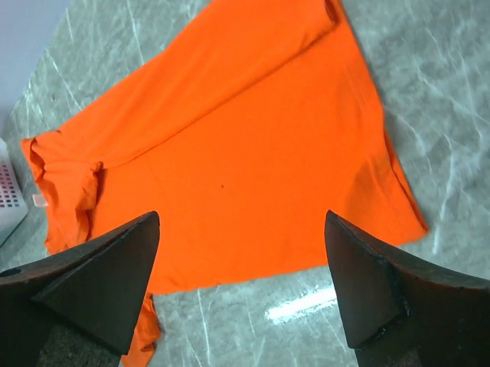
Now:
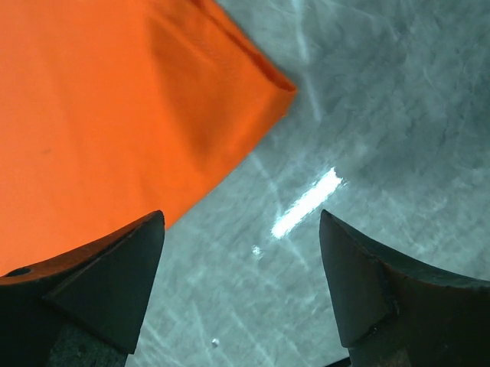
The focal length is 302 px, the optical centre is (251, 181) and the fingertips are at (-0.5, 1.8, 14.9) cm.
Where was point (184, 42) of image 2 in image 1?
[372, 178]
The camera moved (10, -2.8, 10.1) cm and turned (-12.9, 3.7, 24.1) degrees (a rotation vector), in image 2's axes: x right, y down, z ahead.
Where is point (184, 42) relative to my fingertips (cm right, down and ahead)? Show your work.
In image 1: (372, 178)
Lens distortion: small
Without the rotation = (372, 178) rotated by (12.9, -3.7, -24.1) degrees = (329, 64)
Parallax in x = 329 - 184 = 145 px
Pixels from centre = 329 - 251 = 78 px
Depth = (focal length * move right - pixels from centre * move ahead) / parallax = (302 * 10 - 78 * 10.1) / 145 = (3020 - 787.8) / 145 = 2232.2 / 145 = 15.4 cm
Right of the camera = (x - centre x) * depth / focal length = (184 - 251) * 15.4 / 302 = -3.4 cm
Down from the camera = (y - centre y) * depth / focal length = (42 - 181) * 15.4 / 302 = -7.1 cm
From the fingertips = (right, down, depth) - fingertips = (-3.4, -7.1, 15.4) - (-0.5, 1.8, 14.9) = (-2.9, -8.9, 0.5) cm
Between the fingers? no
